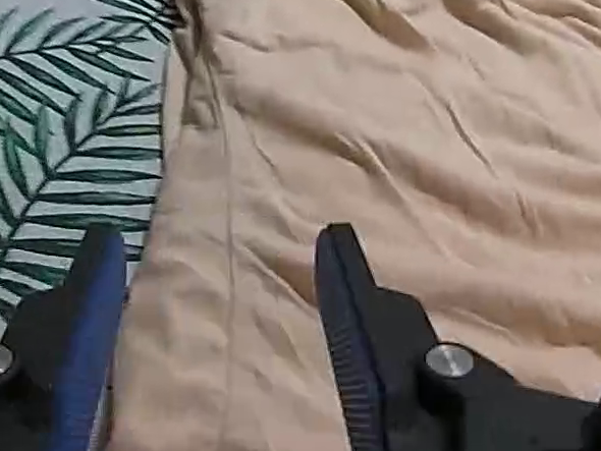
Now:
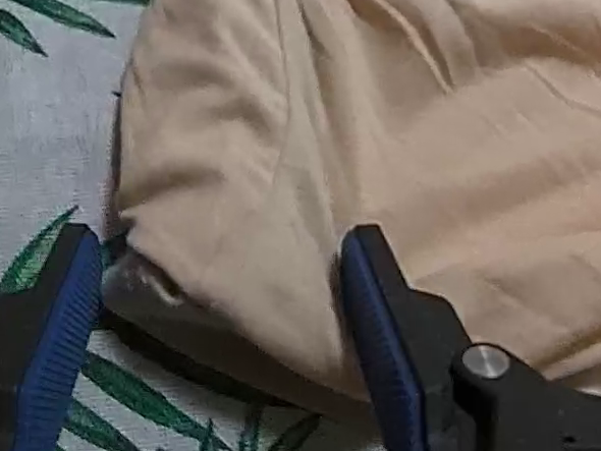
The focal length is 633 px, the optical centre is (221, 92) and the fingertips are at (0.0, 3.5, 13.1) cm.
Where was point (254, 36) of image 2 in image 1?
[208, 335]
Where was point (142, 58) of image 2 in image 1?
[119, 355]
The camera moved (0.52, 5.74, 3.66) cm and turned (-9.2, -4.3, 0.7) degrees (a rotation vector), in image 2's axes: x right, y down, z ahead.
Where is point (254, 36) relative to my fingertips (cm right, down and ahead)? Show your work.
Match in image 1: (208, 335)
Lens distortion: too large to triangulate
Depth ≈ 13.7 cm
Right of the camera = (x − centre x) × depth / focal length = (254 − 221) × 13.7 / 633 = 0.7 cm
Down from the camera = (y − centre y) × depth / focal length = (36 − 92) × 13.7 / 633 = -1.2 cm
Offset = (right, down, depth) − fingertips = (0.7, -1.2, 13.7) − (0.0, 3.5, 13.1) = (0.7, -4.7, 0.6) cm
Between the fingers? no
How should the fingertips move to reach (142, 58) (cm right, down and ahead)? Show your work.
Match in image 1: (119, 355)
Lens distortion: too large to triangulate
Depth ≈ 14.0 cm
Right of the camera = (x − centre x) × depth / focal length = (142 − 221) × 14.0 / 633 = -1.7 cm
Down from the camera = (y − centre y) × depth / focal length = (58 − 92) × 14.0 / 633 = -0.8 cm
Offset = (right, down, depth) − fingertips = (-1.7, -0.8, 14.0) − (0.0, 3.5, 13.1) = (-1.7, -4.3, 0.9) cm
Between the fingers? no
